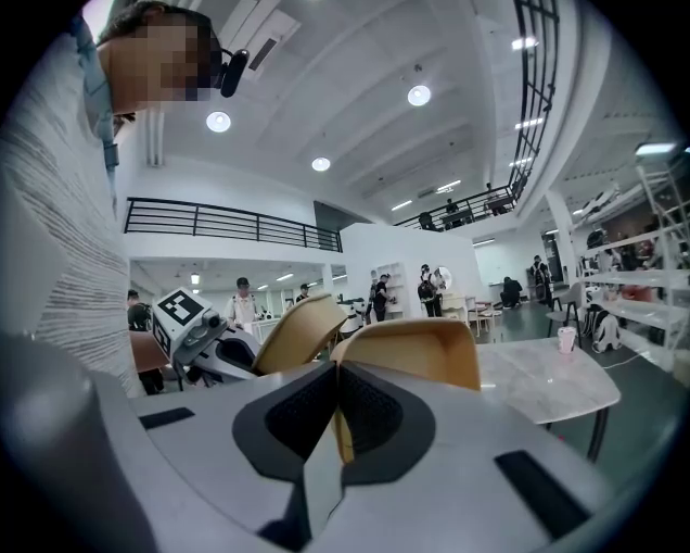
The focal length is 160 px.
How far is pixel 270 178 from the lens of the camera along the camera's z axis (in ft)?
13.206

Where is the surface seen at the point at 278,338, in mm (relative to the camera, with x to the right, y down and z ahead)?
(-75, 70, 169)

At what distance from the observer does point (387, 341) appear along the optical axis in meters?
0.142

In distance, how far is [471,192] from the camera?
16.107 feet

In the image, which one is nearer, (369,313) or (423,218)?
(369,313)

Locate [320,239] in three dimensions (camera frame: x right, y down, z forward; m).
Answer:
(-0.826, -1.251, 5.388)

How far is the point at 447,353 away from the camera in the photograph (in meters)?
0.154

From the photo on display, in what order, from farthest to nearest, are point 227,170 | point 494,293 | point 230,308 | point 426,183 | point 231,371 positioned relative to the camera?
point 426,183 > point 494,293 > point 227,170 > point 230,308 > point 231,371

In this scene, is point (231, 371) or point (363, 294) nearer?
point (231, 371)

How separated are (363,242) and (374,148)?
10.272 feet

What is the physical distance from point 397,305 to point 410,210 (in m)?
4.349

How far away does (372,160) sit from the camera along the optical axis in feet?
15.800

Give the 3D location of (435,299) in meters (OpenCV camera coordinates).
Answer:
(2.098, 0.525, 3.467)

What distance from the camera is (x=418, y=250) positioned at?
4.412 meters

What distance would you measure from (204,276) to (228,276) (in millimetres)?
657

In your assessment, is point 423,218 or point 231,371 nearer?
point 231,371

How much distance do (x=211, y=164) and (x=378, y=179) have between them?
552.8 centimetres

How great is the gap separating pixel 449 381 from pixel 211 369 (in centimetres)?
29.4

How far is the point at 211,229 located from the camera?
9.539 ft

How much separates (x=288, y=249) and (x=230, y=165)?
2771 millimetres

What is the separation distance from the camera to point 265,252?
3.803 meters

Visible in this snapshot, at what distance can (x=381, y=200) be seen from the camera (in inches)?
267.87

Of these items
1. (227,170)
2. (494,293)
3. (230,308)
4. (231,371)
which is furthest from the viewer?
(494,293)
